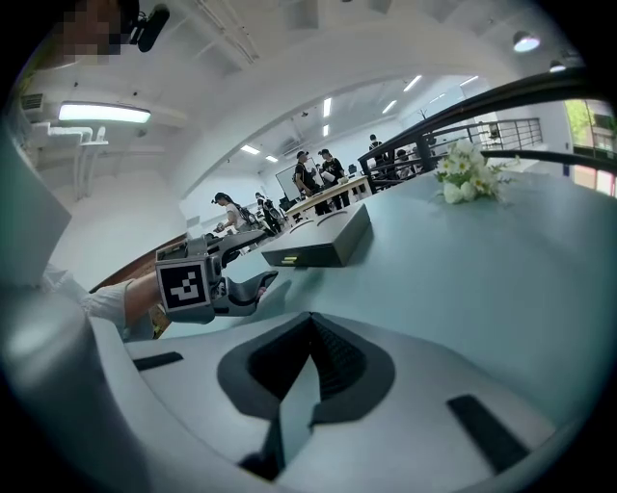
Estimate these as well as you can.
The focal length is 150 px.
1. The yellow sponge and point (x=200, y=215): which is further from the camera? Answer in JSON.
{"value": null}
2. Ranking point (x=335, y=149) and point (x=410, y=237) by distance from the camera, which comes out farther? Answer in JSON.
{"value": "point (x=335, y=149)"}
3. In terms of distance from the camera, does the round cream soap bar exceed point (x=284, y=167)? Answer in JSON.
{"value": null}
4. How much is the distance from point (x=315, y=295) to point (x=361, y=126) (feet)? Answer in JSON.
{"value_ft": 20.8}
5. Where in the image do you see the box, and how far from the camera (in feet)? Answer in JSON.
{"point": [324, 243], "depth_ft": 0.8}
